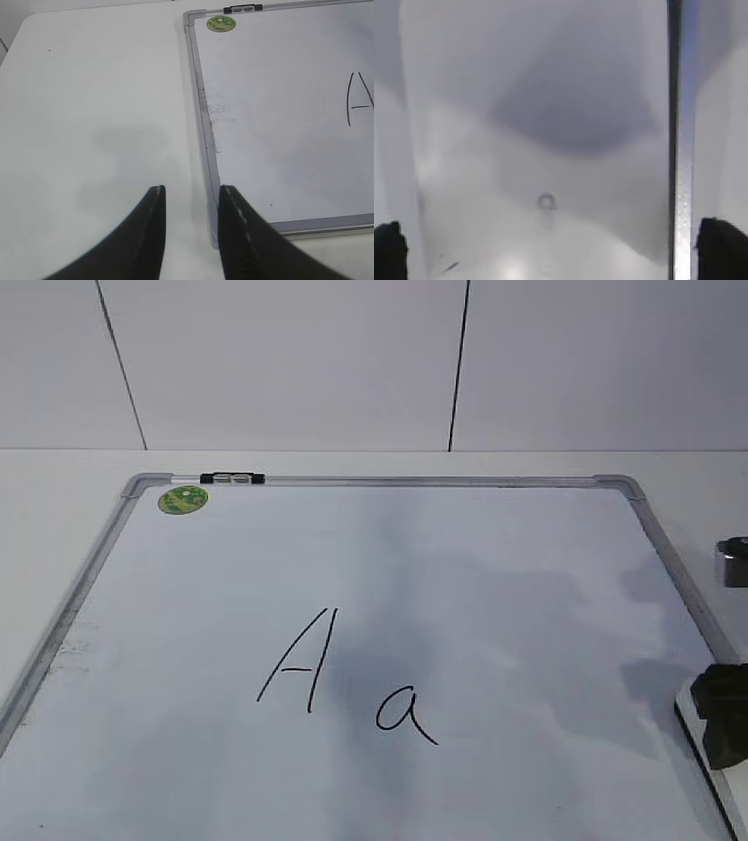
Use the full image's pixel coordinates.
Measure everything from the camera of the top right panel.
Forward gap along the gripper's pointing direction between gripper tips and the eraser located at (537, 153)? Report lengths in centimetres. 1.4cm.
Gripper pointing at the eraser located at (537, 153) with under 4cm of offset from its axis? Yes.
